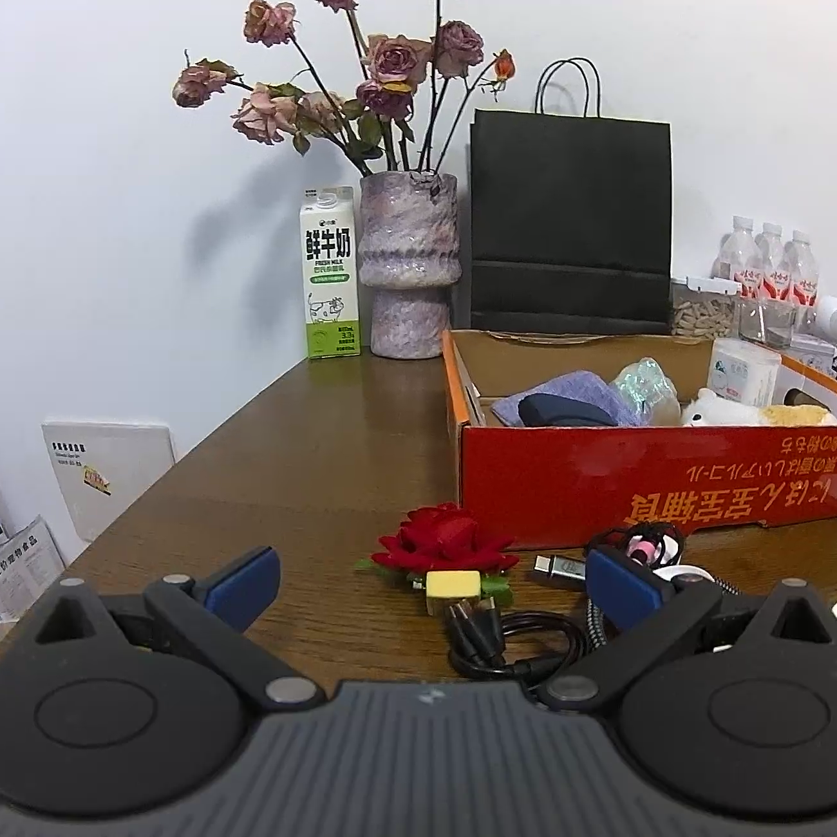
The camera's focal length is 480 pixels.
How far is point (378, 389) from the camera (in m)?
0.511
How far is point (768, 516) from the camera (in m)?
0.239
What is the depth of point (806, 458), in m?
0.221
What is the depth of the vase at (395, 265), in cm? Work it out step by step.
Actual size ≈ 12.7 cm
Endpoints: (359, 267), (459, 262)
Apparent size = √((459 - 359)² + (267 - 262)²) = 100 px
Distance from the camera = focal length × actual size / apparent size = 480 × 12.7 / 100 = 61.0 cm
